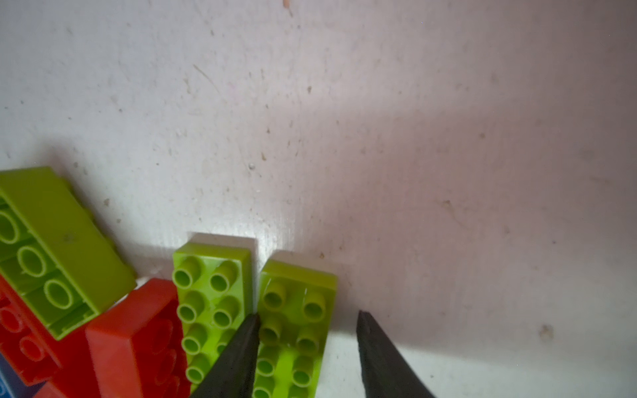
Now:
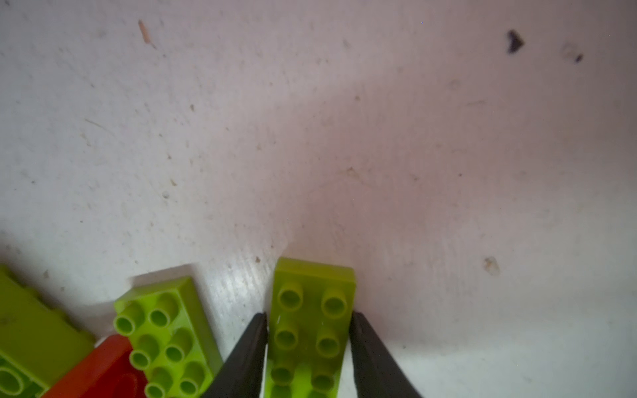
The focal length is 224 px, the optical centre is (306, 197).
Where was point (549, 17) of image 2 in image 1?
out of view
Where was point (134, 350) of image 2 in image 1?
[183, 303]
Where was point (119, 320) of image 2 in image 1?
[178, 273]
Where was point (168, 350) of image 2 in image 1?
[217, 314]
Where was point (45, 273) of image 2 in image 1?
[106, 200]
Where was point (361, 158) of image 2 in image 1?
[462, 194]
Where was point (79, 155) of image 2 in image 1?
[176, 99]
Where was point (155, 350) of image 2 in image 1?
[200, 307]
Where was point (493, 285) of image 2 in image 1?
[540, 350]
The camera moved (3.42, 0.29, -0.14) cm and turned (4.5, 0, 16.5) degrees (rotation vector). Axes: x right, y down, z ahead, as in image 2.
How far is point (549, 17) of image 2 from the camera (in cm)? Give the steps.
Match in image 1: out of view, so can't triangulate
Estimated depth ≈ 6.9 cm
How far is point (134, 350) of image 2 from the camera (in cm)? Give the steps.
Match in image 1: (183, 303)
Lens distortion: small, but non-square pixels can throw off triangulation
Estimated depth ≈ 9.2 cm
